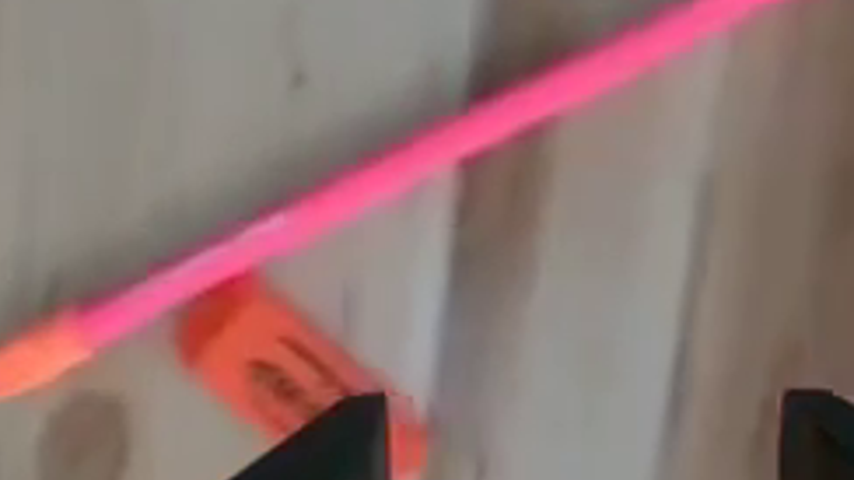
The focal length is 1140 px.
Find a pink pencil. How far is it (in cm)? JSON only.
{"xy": [439, 141], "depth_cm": 20.4}
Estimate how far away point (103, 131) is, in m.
0.210
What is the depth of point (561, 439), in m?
0.217
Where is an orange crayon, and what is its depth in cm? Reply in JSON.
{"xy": [281, 362], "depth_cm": 21.1}
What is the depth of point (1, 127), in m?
0.210
